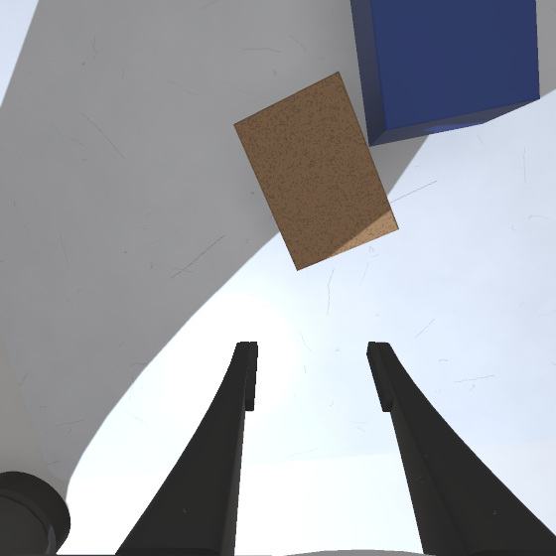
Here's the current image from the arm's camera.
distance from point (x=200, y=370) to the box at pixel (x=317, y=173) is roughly 7.4 in
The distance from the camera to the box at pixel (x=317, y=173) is 6.5 in.
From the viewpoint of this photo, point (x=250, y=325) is 10.9 in away.
